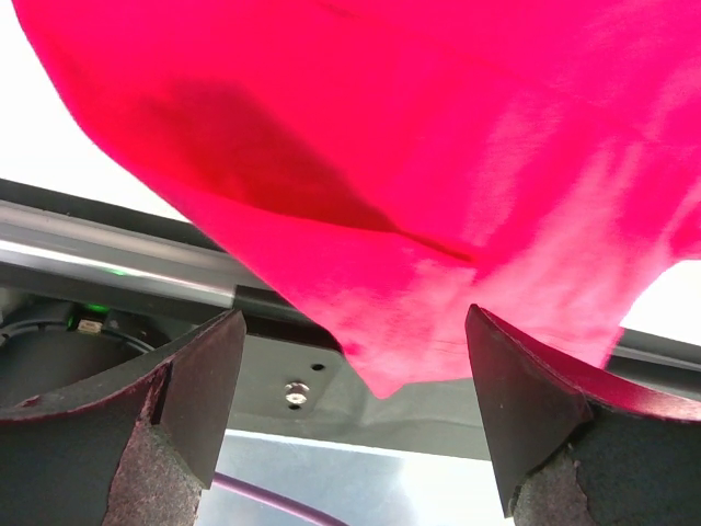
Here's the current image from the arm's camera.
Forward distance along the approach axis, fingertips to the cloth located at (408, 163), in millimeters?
23 millimeters
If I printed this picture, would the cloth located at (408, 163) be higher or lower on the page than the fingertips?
higher
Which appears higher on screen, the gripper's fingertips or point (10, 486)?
the gripper's fingertips
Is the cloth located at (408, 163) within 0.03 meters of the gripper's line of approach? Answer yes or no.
no
